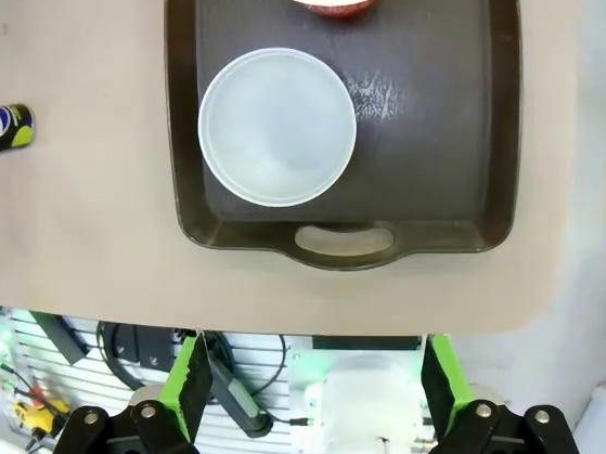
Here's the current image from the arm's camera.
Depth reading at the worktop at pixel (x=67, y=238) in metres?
0.385 meters.
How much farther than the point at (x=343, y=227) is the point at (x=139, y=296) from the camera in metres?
0.052 meters.
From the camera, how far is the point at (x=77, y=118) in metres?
0.342 meters.
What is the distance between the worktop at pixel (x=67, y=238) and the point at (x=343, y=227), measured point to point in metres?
0.300 meters.
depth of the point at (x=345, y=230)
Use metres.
0.342 meters.
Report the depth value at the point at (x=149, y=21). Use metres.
0.306 meters.
